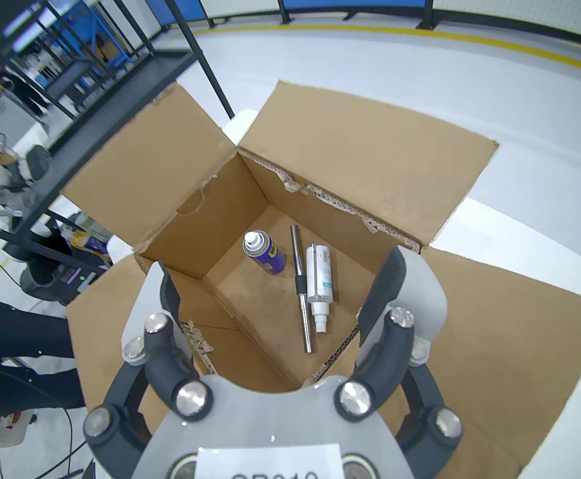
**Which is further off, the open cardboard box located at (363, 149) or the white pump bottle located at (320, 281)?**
The white pump bottle.

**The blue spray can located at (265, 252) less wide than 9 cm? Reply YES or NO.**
YES.

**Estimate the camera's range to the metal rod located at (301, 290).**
About 35.7 cm.

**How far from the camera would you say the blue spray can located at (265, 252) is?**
About 32.3 cm.

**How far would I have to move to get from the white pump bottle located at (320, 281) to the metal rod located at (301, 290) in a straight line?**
About 4.2 cm.

